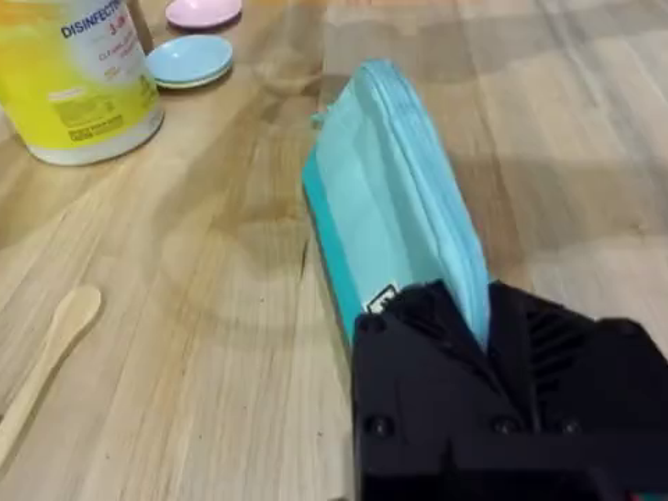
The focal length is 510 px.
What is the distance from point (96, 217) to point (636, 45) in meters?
0.483

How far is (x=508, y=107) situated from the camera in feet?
1.343

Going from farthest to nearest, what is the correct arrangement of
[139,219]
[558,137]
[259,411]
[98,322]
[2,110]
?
[2,110]
[558,137]
[139,219]
[98,322]
[259,411]

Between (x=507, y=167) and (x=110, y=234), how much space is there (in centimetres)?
27.9

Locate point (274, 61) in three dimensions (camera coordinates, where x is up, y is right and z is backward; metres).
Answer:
(0.176, -0.055, -0.478)

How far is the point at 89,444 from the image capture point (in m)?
0.249

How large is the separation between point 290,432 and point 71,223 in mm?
219

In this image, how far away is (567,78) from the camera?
43.1 cm

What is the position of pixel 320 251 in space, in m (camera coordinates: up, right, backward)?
(0.000, -0.008, -0.319)

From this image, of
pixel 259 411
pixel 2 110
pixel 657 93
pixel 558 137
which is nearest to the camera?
pixel 259 411

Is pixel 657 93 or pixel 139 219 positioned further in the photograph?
pixel 657 93

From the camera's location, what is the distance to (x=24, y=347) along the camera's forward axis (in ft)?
0.945

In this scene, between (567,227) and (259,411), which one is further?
(567,227)

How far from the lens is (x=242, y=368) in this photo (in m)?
0.270

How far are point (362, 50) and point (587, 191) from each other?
251 mm

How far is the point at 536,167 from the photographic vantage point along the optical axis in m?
0.359

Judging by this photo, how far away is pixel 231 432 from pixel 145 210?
0.582 ft

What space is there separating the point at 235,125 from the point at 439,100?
16.9 centimetres

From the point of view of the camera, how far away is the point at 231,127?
0.415 metres

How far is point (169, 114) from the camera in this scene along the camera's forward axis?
1.414 feet

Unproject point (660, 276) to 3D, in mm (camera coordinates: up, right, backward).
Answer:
(-15, 191, -292)

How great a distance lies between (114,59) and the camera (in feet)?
1.163

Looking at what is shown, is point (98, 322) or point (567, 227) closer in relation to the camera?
point (98, 322)
